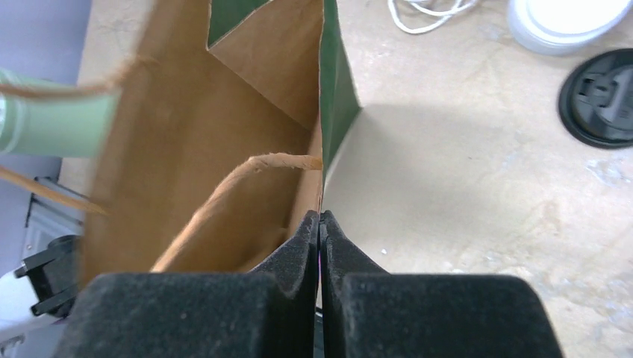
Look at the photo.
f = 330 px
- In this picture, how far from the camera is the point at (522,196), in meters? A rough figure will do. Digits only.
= 0.33
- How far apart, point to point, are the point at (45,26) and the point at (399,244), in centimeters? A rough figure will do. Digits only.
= 65
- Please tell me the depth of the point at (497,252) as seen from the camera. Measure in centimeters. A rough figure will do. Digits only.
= 33
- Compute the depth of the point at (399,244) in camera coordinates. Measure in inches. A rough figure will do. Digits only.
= 15
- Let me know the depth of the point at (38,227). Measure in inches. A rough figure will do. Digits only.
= 23
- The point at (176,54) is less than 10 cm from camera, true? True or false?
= False.
